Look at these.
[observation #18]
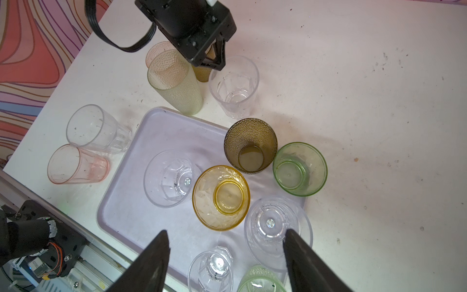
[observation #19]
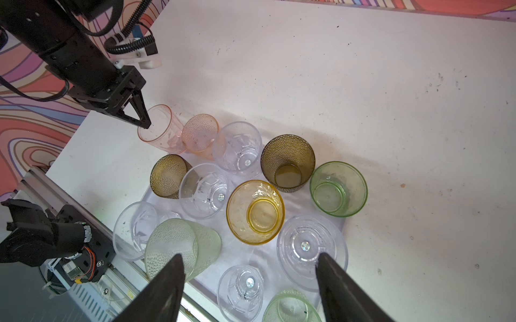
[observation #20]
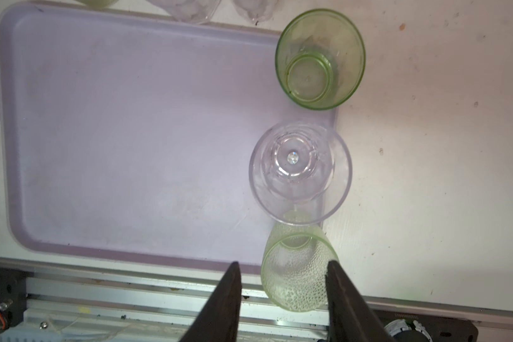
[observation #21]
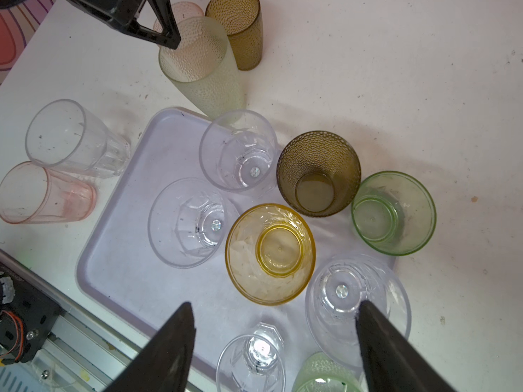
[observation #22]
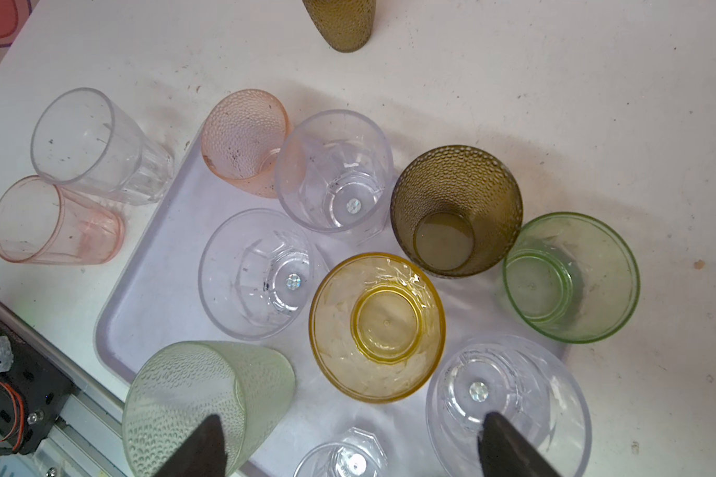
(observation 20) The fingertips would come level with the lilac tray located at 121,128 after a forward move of 18 centimetres.
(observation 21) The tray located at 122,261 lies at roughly 33 centimetres from the camera.
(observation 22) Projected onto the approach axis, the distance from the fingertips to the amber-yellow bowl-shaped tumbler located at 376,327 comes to 17 centimetres.
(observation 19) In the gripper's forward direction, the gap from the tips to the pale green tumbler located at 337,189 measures 20 centimetres.
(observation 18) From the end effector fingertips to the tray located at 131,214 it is 32 centimetres.
